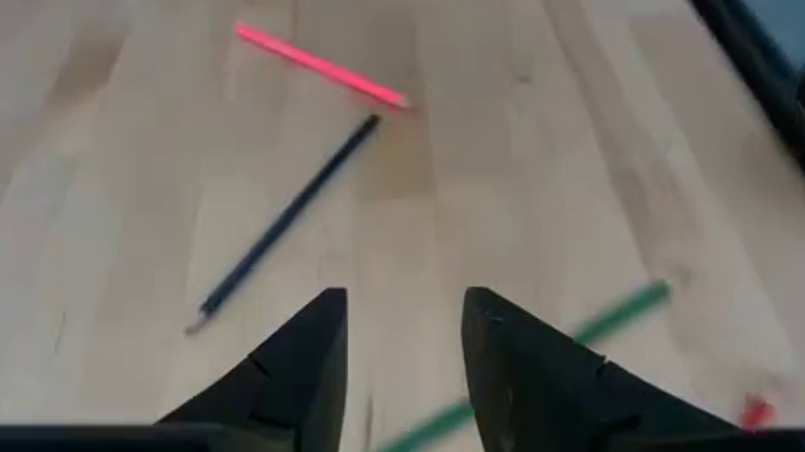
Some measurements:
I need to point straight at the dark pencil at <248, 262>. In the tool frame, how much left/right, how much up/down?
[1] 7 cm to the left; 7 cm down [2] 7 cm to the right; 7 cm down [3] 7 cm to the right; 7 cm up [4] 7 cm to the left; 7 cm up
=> 1
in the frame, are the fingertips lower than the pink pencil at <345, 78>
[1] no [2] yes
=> 2
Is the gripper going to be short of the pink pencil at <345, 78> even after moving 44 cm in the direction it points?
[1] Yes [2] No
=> 2
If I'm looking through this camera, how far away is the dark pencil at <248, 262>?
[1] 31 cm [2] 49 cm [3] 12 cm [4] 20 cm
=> 1
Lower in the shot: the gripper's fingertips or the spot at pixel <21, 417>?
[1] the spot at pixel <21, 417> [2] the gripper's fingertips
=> 1
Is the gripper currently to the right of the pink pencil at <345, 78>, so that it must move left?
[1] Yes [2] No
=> 1
